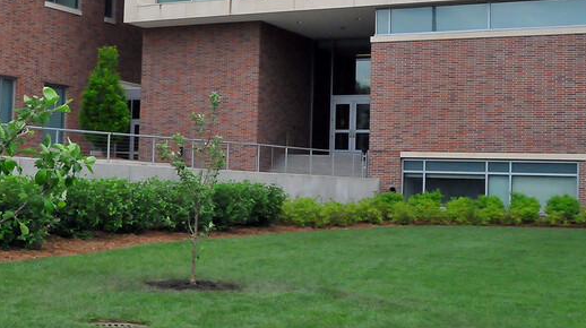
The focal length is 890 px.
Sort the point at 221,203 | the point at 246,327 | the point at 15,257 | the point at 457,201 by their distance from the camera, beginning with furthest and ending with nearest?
the point at 457,201
the point at 221,203
the point at 15,257
the point at 246,327

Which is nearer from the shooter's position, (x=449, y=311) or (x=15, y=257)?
(x=449, y=311)

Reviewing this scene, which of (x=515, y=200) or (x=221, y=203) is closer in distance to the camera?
(x=221, y=203)

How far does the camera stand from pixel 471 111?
27886 millimetres

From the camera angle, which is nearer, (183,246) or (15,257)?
(15,257)

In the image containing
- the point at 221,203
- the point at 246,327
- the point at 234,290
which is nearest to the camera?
the point at 246,327

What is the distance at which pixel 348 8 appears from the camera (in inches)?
1138

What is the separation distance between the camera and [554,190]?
27.3m

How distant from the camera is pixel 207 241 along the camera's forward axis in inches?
673

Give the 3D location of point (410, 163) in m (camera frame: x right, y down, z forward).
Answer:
(3.64, -0.02, 28.73)

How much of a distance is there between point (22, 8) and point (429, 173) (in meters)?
13.9

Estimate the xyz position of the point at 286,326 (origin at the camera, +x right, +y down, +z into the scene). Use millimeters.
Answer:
(-65, 1542, 8536)

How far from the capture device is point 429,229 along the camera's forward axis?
2264 cm

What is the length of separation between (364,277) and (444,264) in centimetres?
252

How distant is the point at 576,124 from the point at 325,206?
861 centimetres

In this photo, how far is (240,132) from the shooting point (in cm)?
3024

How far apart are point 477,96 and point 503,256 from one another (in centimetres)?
1231

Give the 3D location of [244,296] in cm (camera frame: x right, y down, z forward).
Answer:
(-56, 153, 1031)

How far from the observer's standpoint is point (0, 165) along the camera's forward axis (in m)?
4.43

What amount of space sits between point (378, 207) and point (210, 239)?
27.6ft

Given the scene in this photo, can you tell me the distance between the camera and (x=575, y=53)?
26.9m

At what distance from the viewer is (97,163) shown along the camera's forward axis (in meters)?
21.2

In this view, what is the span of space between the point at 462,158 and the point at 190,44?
10087mm
